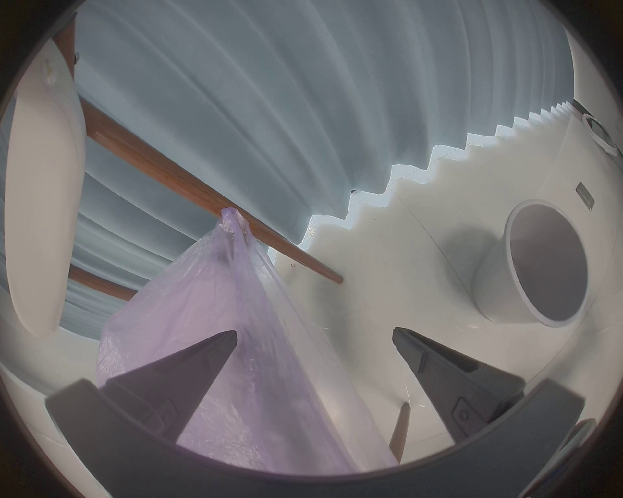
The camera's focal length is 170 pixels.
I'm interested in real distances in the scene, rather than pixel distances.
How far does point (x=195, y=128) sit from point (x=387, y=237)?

approx. 0.619 m

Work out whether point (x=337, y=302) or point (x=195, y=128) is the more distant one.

point (x=337, y=302)

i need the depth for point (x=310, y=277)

approx. 0.606 m

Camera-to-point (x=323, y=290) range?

approx. 0.559 m

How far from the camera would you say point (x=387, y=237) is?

approx. 0.523 m

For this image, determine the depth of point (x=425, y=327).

approx. 0.360 m

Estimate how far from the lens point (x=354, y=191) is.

approx. 0.655 m

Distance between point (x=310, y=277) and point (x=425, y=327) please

approx. 0.402 m

